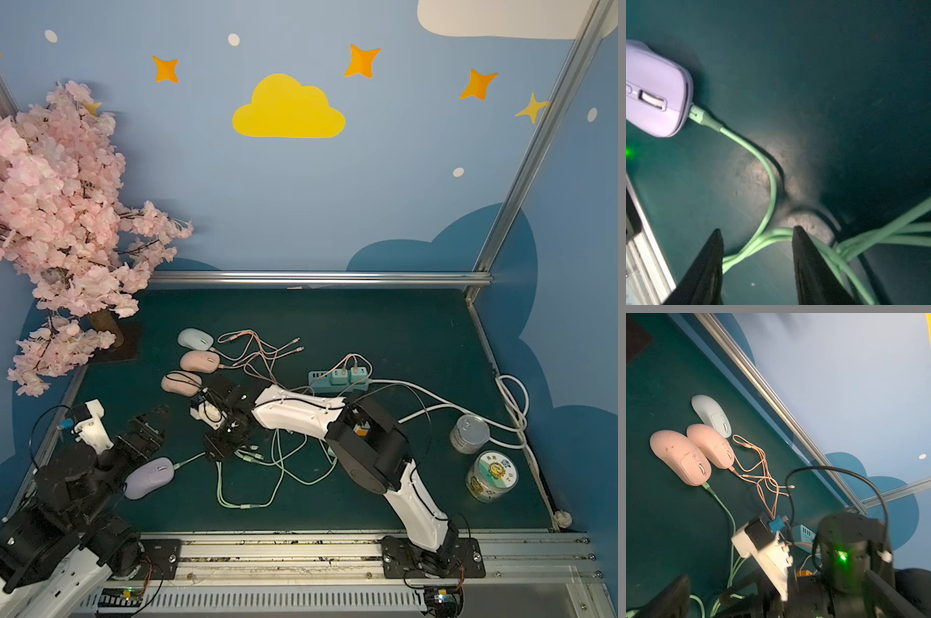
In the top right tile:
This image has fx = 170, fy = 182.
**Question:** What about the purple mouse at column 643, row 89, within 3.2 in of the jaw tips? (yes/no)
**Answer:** No

